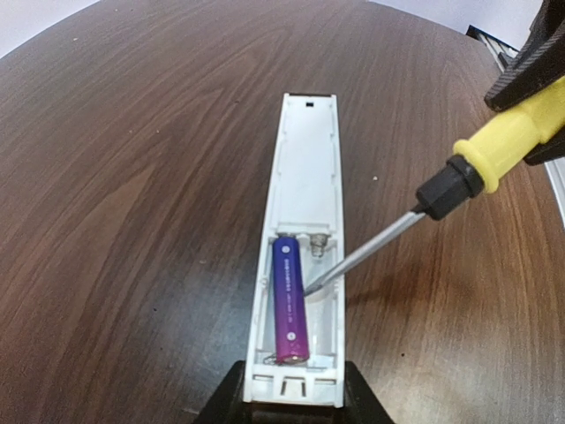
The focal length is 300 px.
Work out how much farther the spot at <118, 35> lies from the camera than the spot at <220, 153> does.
~10.2 cm

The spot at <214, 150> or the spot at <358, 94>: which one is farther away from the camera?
the spot at <358, 94>

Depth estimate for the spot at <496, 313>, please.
~11.6 cm

